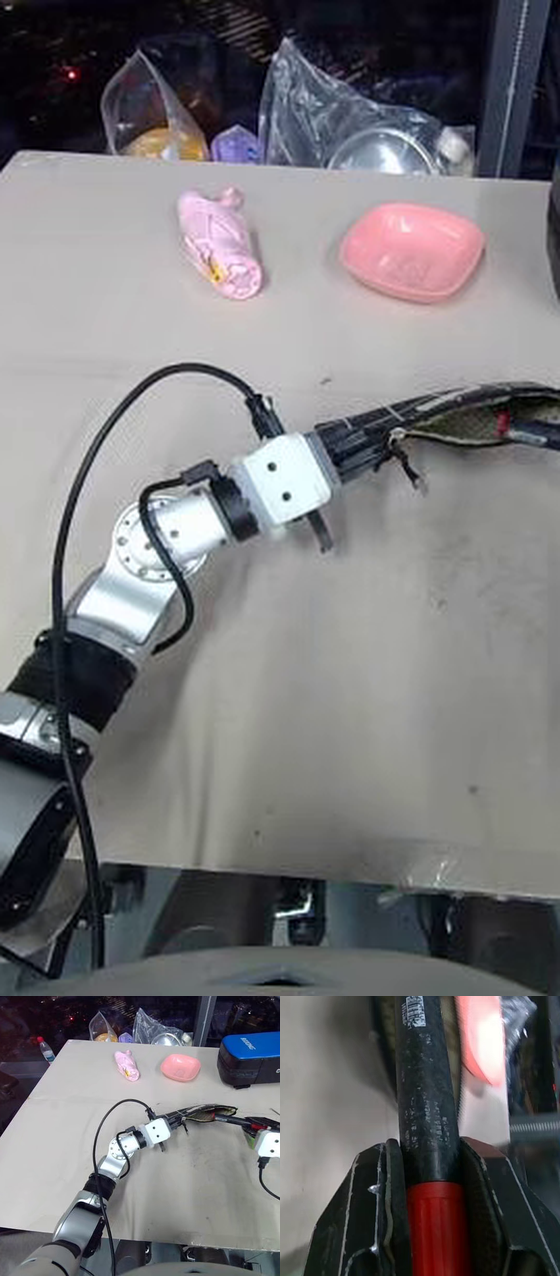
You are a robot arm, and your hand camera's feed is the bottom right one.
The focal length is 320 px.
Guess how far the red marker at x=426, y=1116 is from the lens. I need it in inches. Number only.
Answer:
4
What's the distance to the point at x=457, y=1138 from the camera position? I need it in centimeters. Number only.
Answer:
9
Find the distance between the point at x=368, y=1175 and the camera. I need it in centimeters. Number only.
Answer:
7
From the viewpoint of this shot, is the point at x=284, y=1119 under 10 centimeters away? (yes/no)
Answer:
no
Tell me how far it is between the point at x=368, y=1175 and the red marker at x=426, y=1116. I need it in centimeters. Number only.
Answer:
3
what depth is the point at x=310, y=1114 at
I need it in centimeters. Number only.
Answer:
20
